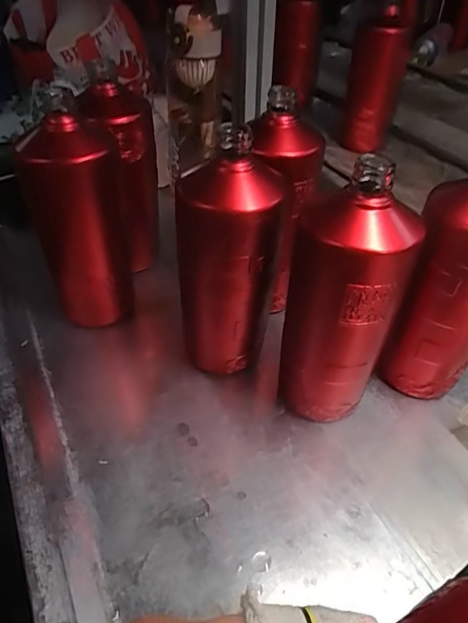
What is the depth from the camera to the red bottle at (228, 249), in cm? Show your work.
Edges: (228, 123), (228, 374)
Actual size parallel to the image plane ≈ 20.8 cm
Size in the image = 374 − 123 = 251 px
Focal length ≈ 460 px
Depth = focal length × actual size ÷ size in the image = 460 × 20.8 ÷ 251 = 38.1 cm
